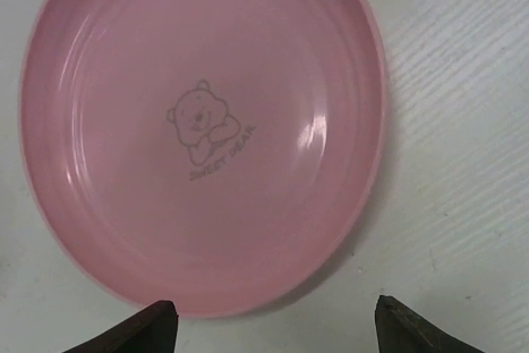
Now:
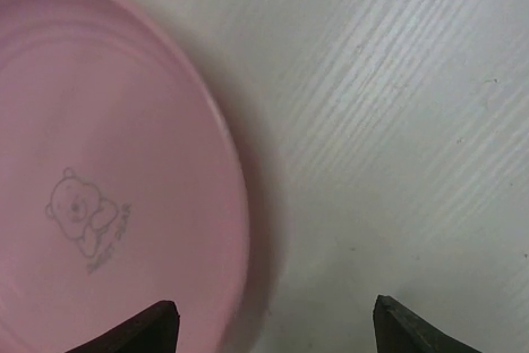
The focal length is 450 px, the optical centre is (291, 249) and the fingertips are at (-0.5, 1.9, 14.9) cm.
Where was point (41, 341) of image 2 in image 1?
[122, 230]
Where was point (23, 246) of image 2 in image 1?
[131, 139]
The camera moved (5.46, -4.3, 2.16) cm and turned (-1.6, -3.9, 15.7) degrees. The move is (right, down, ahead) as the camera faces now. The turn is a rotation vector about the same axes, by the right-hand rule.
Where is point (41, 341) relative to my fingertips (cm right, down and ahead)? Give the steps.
Same point in image 1: (122, 230)
Lens distortion: small
Without the rotation = (122, 230) rotated by (1.6, 3.9, -15.7) degrees = (155, 259)
Parallax in x = 155 - 41 = 114 px
Pixels from centre = 155 - 291 = -136 px
Depth = (focal length * move right - pixels from centre * move ahead) / parallax = (450 * 5.46 - (-136) * 2.16) / 114 = (2457 - (-293.76)) / 114 = 2750.76 / 114 = 24.1 cm
Right of the camera ~ -13.6 cm
Down from the camera ~ 5.0 cm
Offset = (right, down, depth) - fingertips = (-13.6, 5.0, 24.1) - (-0.5, 1.9, 14.9) = (-13.1, 3.1, 9.2) cm
Between the fingers? no
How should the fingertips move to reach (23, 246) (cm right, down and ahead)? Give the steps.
Same point in image 1: (131, 139)
Lens distortion: small
Without the rotation = (131, 139) rotated by (1.6, 3.9, -15.7) degrees = (139, 171)
Parallax in x = 139 - 23 = 116 px
Pixels from centre = 139 - 291 = -152 px
Depth = (focal length * move right - pixels from centre * move ahead) / parallax = (450 * 5.46 - (-152) * 2.16) / 116 = (2457 - (-328.32)) / 116 = 2785.32 / 116 = 24.0 cm
Right of the camera ~ -14.4 cm
Down from the camera ~ -0.1 cm
Offset = (right, down, depth) - fingertips = (-14.4, -0.1, 24.0) - (-0.5, 1.9, 14.9) = (-13.9, -2.0, 9.1) cm
Between the fingers? no
